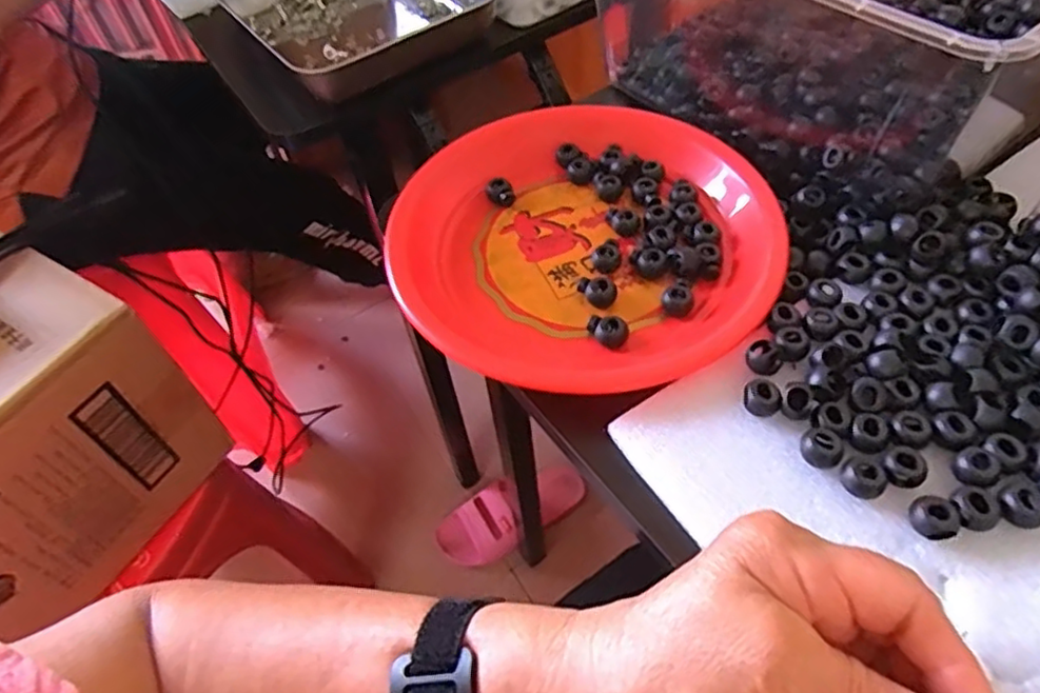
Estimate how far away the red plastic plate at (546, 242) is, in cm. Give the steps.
Edges: (383, 250), (789, 250)
Physical size ≈ 24.7 cm
Size in pixels = 789 - 383 = 406 px
Focal length ≈ 680 px
Distance = focal length · physical size / size in pixels = 680 · 24.7 / 406 = 41.4 cm
